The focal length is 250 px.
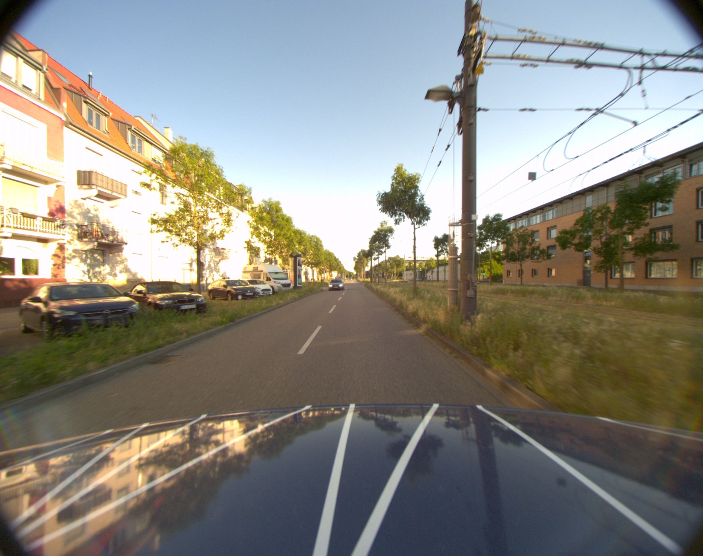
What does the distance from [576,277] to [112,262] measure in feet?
176

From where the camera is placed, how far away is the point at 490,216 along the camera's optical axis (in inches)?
1021

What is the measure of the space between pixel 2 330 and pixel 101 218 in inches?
477

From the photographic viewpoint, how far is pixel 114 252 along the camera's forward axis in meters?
17.4

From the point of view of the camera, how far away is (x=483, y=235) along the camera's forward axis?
27.1 m

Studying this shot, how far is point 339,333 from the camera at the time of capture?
743 centimetres

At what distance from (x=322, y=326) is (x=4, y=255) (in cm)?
1700

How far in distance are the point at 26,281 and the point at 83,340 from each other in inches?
530

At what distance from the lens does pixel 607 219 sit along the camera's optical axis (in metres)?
26.4

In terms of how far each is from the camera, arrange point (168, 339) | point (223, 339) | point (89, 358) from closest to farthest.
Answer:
point (89, 358)
point (168, 339)
point (223, 339)

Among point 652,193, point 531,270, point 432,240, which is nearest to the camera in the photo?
point 652,193

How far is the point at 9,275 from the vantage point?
496 inches

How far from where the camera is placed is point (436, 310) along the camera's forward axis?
887cm

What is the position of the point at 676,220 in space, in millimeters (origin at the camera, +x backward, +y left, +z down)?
(-25154, -32926, -6127)

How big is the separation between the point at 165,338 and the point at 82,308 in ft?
7.23

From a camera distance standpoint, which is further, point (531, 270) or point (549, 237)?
point (531, 270)

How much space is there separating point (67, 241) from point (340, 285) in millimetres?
22347

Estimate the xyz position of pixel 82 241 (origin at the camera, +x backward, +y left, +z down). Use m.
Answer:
(-15.49, 16.96, -2.48)

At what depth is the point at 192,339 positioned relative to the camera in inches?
264

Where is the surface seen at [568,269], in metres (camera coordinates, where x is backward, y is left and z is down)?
(-37.99, -33.14, -1.79)

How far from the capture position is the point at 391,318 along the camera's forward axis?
1003 centimetres

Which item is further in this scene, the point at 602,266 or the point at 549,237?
the point at 549,237

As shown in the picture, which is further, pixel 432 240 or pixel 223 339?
pixel 432 240
